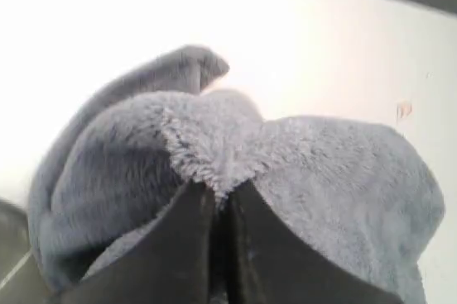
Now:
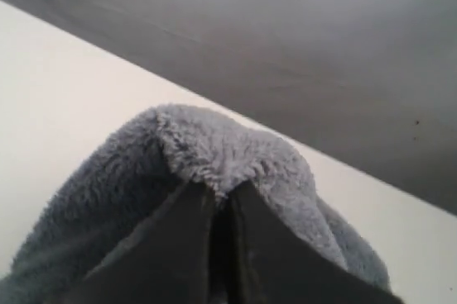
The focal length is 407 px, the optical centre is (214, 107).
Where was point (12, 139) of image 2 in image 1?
[32, 20]
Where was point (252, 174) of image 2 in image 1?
moved
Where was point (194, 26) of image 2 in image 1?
out of view
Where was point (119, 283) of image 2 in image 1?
on the gripper
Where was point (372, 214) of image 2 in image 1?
[361, 25]
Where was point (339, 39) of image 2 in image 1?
out of view
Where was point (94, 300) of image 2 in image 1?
on the gripper
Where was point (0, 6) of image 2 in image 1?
out of view
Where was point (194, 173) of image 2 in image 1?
moved
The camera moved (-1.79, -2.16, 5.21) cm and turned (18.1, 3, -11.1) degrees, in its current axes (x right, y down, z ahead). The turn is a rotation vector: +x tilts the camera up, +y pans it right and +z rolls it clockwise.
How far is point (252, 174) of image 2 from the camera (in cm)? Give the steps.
In image 1: it moved, so can't triangulate
Depth: about 12.0 cm
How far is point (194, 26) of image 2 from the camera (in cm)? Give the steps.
In image 1: out of view, so can't triangulate
Depth: about 75.6 cm
